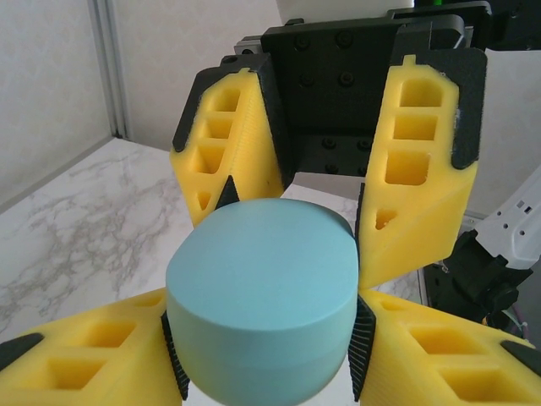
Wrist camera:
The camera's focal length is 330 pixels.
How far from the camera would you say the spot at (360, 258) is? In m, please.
Approximately 0.081 m.
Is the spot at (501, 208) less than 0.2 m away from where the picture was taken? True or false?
False.
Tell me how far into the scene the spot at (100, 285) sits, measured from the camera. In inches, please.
Approximately 18.5 in.
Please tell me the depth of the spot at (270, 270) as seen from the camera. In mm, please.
Approximately 69 mm.
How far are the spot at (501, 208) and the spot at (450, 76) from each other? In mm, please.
Approximately 389 mm.
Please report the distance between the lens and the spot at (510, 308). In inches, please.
Approximately 20.8 in.
